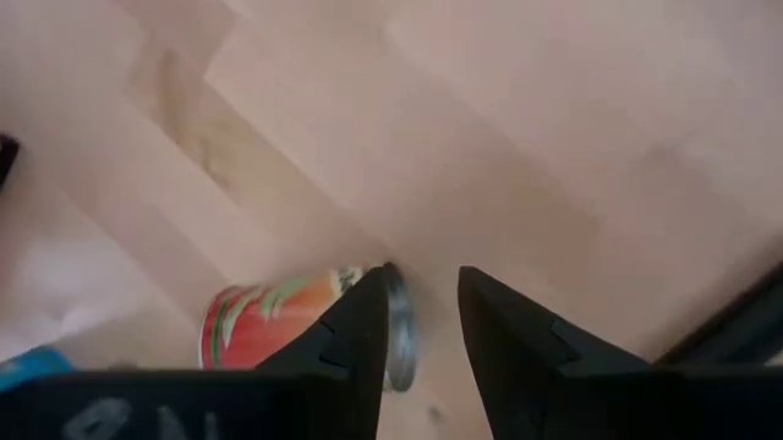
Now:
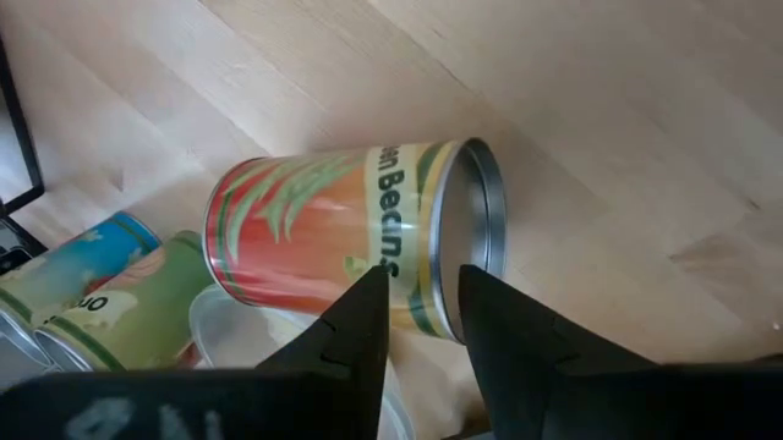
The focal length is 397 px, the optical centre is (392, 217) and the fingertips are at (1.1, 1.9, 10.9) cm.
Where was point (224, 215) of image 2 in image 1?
[221, 317]
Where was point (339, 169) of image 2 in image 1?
[310, 280]
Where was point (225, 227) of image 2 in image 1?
[222, 324]
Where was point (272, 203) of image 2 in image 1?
[262, 303]
